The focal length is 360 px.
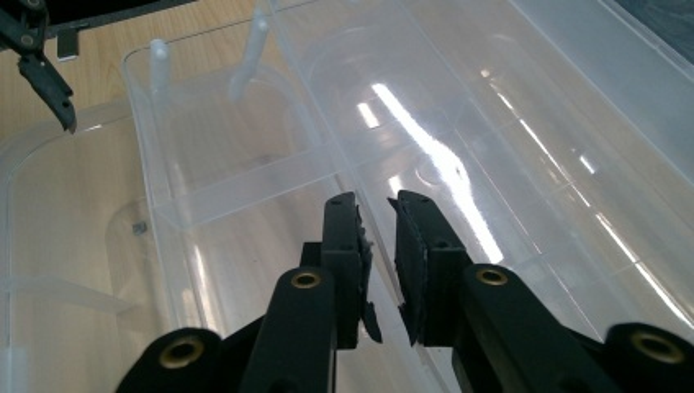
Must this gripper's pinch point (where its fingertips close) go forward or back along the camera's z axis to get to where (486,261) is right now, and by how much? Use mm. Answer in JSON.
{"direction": "forward", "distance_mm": 177}

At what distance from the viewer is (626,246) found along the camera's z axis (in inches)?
11.61

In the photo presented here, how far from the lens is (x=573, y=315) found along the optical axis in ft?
0.889

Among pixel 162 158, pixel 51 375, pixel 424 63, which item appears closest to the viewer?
pixel 51 375

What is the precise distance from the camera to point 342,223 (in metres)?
0.090

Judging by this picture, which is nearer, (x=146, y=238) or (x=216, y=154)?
(x=146, y=238)

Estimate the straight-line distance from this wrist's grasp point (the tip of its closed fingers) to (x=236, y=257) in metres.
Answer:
0.207

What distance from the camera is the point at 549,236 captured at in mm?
299

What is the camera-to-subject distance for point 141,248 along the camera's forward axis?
0.967 ft

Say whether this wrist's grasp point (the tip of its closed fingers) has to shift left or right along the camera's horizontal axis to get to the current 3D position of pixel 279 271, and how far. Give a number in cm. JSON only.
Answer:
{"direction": "left", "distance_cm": 6.2}

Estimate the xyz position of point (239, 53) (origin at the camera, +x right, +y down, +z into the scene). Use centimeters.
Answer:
(-11.8, -16.1, 39.5)

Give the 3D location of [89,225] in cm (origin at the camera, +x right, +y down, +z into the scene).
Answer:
(-22.1, 2.4, 30.4)

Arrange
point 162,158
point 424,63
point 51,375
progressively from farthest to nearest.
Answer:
1. point 424,63
2. point 162,158
3. point 51,375

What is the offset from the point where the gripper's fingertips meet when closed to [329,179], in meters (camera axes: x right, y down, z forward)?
(-0.023, -0.025, 0.213)

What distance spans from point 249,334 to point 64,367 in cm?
28.1

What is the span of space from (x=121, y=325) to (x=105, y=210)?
0.104 metres

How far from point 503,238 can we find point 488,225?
0.016 metres

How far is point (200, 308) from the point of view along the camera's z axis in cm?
27.2

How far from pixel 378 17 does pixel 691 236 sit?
376mm

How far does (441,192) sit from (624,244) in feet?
0.515

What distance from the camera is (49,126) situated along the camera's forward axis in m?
0.232

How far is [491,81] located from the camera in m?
0.376

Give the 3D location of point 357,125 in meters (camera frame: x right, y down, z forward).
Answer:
(0.012, -0.072, 0.355)

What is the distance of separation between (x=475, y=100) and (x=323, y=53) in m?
0.175

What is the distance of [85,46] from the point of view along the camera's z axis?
40.2 centimetres

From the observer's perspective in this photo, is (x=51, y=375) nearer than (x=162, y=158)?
Yes

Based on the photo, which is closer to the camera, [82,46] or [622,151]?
[622,151]
